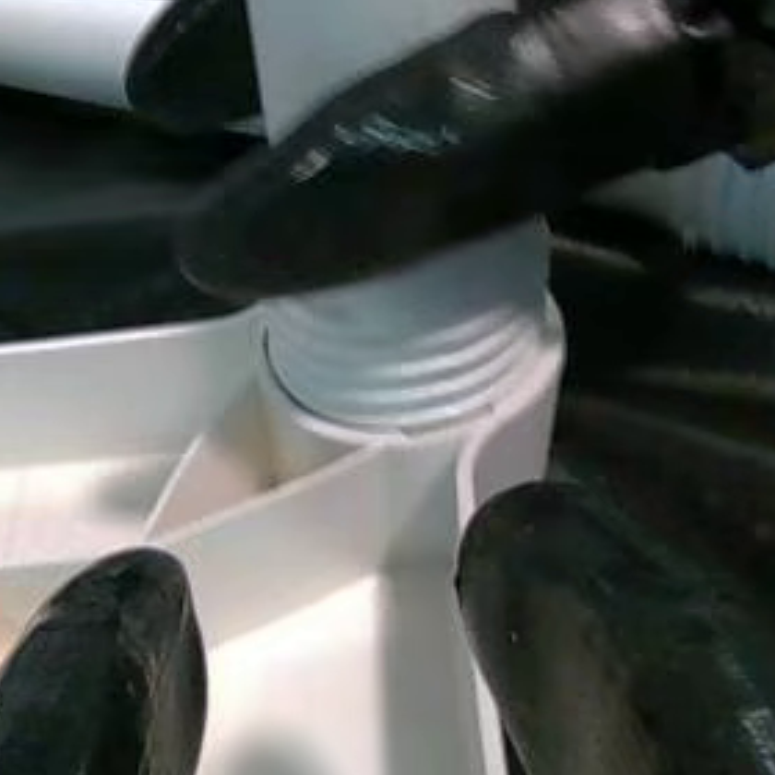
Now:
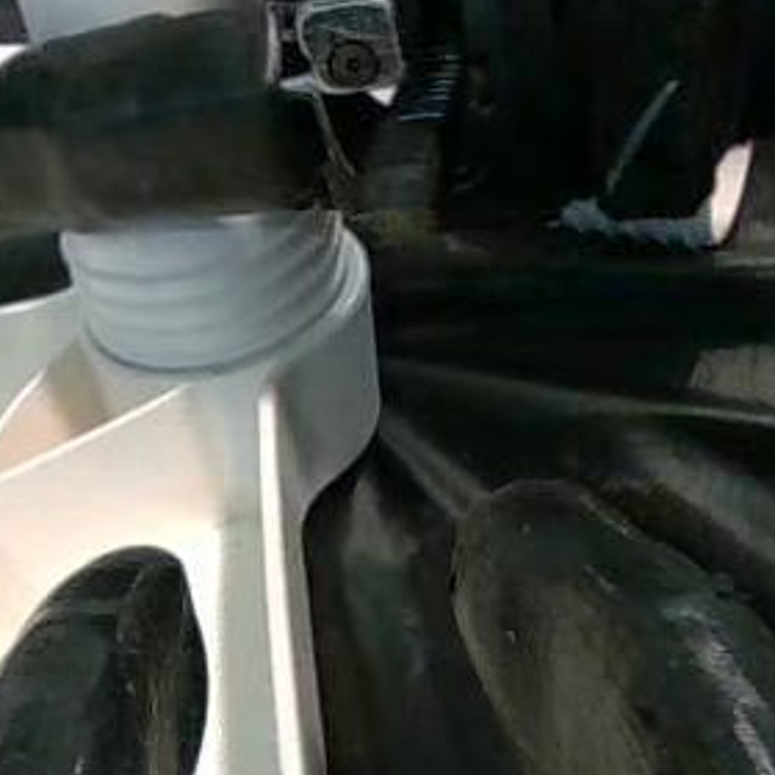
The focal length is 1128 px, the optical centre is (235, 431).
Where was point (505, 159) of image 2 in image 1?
moved
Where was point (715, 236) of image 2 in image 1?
out of view
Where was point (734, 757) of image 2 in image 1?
on the gripper
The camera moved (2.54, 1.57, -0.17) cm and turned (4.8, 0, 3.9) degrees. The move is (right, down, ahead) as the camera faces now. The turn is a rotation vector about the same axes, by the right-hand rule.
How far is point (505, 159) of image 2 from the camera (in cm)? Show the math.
Same point in image 1: it moved, so can't triangulate
Estimated depth ≈ 15.0 cm
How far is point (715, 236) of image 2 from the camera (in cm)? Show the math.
Same point in image 1: out of view, so can't triangulate
Estimated depth ≈ 22.5 cm
